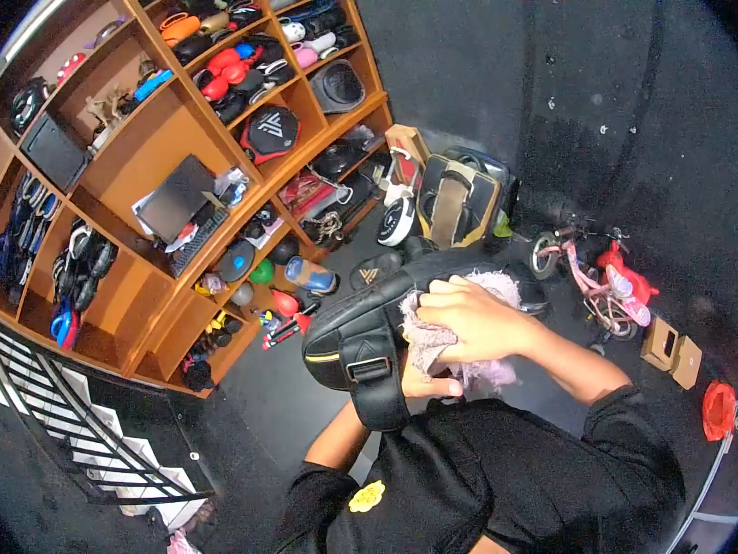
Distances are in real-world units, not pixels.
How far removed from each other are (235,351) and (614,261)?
248.9 cm

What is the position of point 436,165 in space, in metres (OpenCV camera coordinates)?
(0.380, -0.630, 1.485)

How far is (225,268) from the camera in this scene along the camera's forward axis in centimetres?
165.7

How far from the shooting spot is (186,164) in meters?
1.259

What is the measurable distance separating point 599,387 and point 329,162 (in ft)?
6.212

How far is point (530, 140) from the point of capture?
1205 millimetres

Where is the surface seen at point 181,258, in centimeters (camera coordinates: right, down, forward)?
(-100.3, -10.7, 128.1)

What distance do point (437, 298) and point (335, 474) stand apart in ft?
1.102

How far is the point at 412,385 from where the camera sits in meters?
0.345

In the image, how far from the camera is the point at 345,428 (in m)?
0.403

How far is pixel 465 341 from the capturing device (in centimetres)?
31.7

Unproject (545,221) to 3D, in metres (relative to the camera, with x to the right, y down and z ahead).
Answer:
(1.033, -0.334, 1.420)

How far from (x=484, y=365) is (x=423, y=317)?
4.42 inches

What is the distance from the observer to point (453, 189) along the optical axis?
1451 mm

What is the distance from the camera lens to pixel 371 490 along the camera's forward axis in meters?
0.251

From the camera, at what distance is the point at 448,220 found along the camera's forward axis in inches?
61.22

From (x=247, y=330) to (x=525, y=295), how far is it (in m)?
1.842

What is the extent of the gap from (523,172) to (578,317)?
0.867 metres
